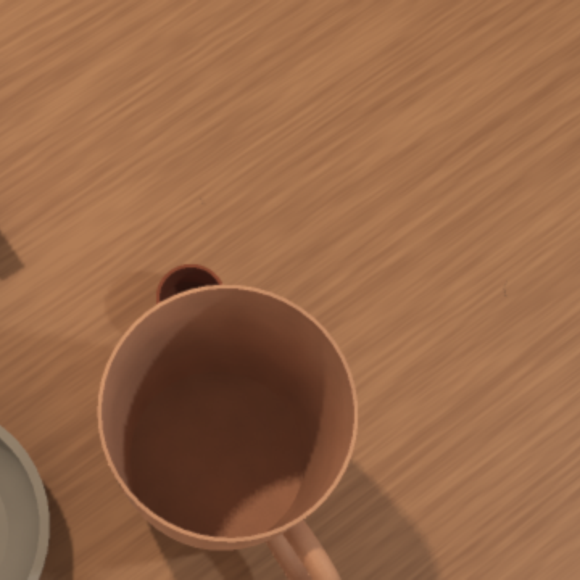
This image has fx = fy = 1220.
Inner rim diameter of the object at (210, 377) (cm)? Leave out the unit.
9.5
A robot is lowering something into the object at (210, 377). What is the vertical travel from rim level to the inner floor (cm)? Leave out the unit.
11.5
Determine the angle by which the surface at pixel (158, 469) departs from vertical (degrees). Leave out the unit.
90
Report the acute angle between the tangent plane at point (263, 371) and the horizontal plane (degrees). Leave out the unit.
84
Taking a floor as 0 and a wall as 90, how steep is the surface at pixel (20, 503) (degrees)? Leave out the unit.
36
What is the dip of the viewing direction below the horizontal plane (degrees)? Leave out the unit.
72
